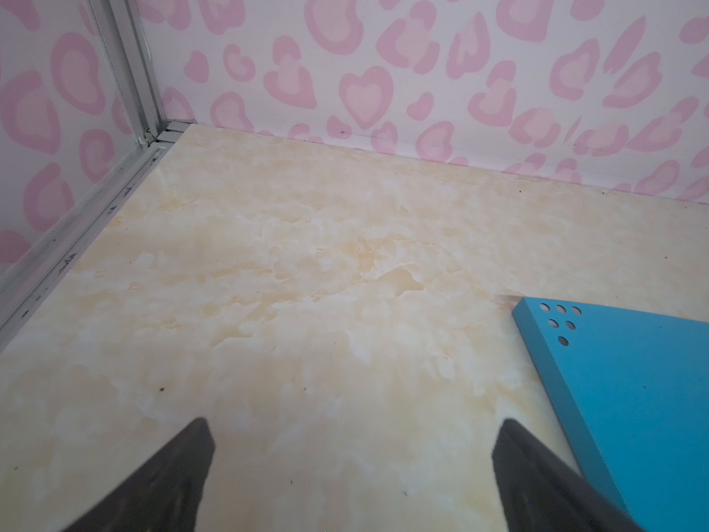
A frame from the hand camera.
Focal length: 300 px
(1) Pixel column 575, row 80 or pixel column 332, row 436: which one is farther away from the camera? Use a full sentence.
Solution: Given pixel column 575, row 80 and pixel column 332, row 436, the farther one from the lens is pixel column 575, row 80.
(2) Determine whether pixel column 653, row 124 is located at a distance greater than 100 centimetres from the camera. Yes or no?
Solution: No.
(3) How far off is pixel column 142, row 474 from whoever took this picture? Use a full sentence.
Solution: The distance from the camera to pixel column 142, row 474 is 6.9 centimetres.
